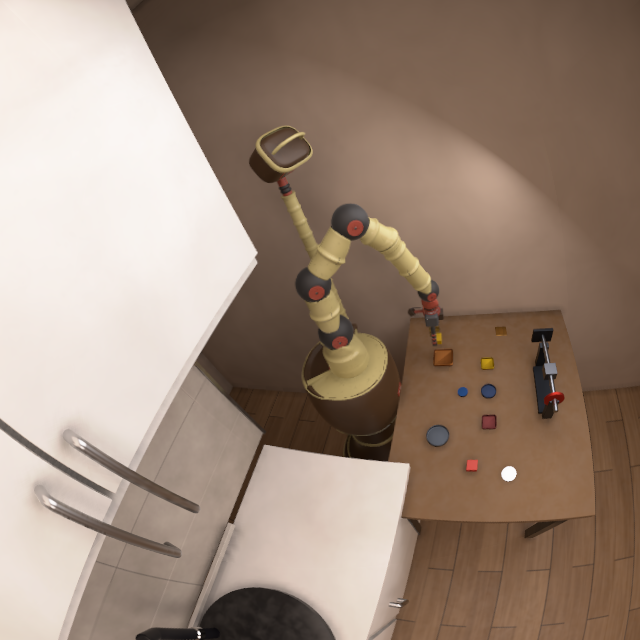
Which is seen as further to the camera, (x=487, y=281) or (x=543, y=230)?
(x=487, y=281)

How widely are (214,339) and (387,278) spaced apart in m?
1.457

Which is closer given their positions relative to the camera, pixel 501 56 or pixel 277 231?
pixel 501 56

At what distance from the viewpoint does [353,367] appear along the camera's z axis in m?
1.146

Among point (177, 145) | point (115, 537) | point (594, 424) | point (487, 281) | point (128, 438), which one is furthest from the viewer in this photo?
point (594, 424)

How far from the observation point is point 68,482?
0.322 meters

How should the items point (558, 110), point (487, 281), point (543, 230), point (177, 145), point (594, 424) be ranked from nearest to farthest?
point (177, 145) < point (558, 110) < point (543, 230) < point (487, 281) < point (594, 424)

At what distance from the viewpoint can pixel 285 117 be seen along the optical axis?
100.9cm

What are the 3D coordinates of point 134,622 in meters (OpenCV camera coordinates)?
(-0.573, 0.934, 0.525)

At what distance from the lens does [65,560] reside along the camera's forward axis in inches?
10.65

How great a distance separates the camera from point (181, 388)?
2.953ft

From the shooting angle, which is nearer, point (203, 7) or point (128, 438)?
point (128, 438)

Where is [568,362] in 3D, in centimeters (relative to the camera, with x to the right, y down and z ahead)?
(106.5, 18.2, 105.3)

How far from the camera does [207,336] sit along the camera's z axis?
25.80 inches

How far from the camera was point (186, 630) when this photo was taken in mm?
557

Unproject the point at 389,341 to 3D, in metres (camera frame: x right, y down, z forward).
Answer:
(0.397, 0.123, 1.773)

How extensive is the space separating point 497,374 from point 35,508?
147.3 centimetres

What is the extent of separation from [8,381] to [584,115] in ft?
5.149

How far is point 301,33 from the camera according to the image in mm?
750

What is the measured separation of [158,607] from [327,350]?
112.1 centimetres

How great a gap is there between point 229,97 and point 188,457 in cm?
131.2

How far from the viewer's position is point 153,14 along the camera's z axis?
0.709 metres

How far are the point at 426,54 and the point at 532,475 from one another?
1.449m
